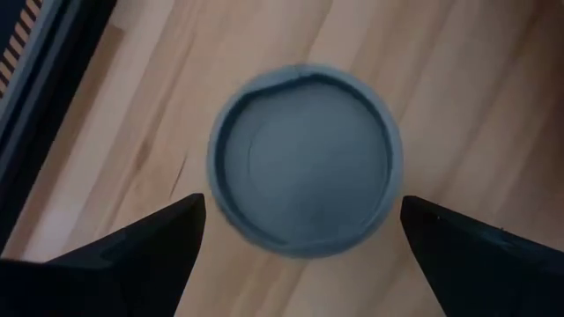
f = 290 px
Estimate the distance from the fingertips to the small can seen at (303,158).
2.3 cm.
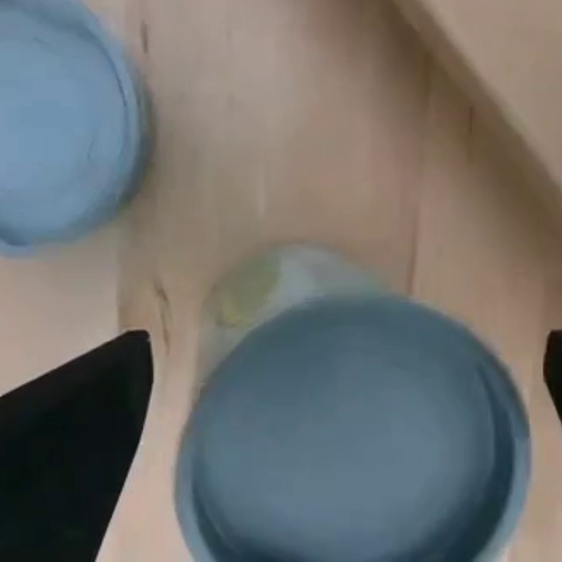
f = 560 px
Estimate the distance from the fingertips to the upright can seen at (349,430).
1.6 cm.
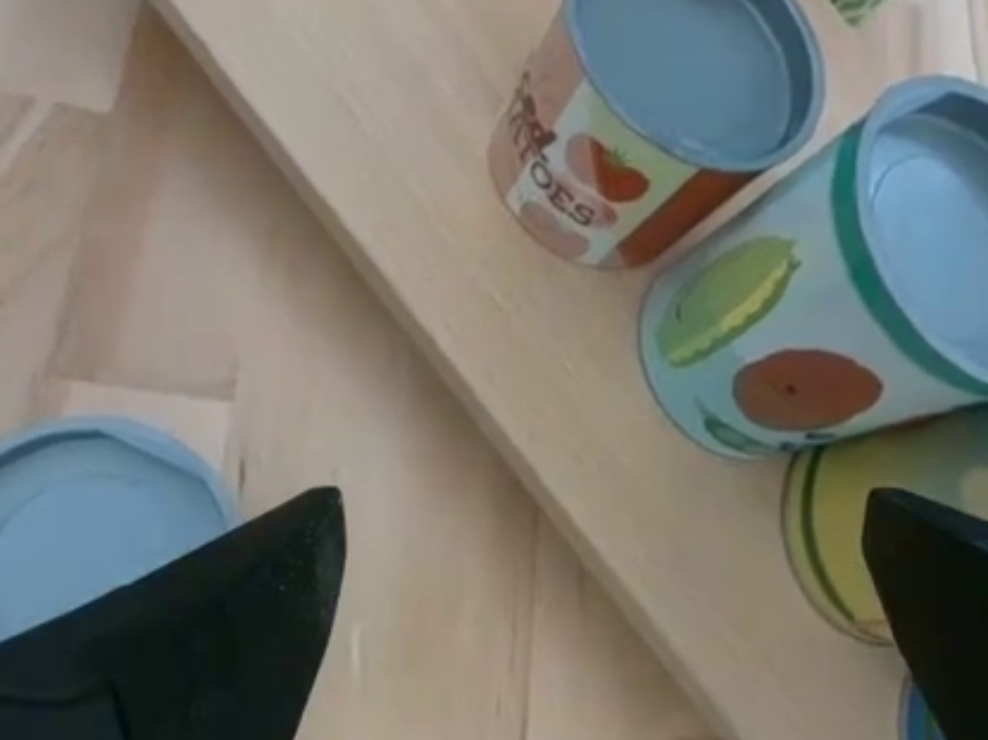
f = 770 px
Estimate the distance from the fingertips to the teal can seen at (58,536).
13.0 cm.
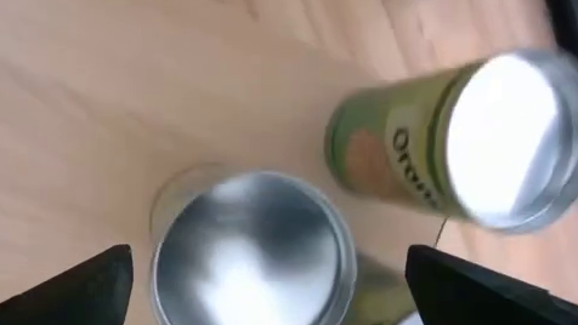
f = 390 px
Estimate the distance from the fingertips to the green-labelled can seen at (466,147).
8.4 cm.
